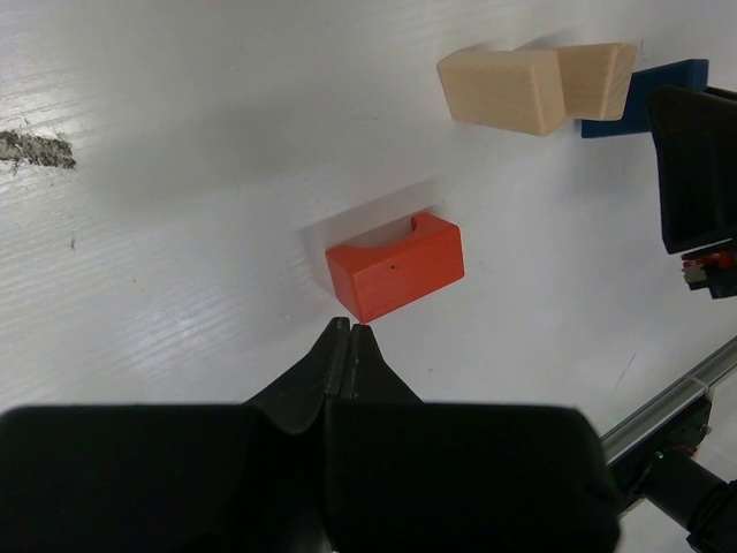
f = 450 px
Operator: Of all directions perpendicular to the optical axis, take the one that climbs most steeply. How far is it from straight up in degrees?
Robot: 55
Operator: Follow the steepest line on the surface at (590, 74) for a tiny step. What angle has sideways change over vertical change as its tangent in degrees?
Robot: 0
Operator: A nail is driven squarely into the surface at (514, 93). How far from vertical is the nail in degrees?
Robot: 88
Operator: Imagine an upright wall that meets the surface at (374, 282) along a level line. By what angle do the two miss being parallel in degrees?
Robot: 89
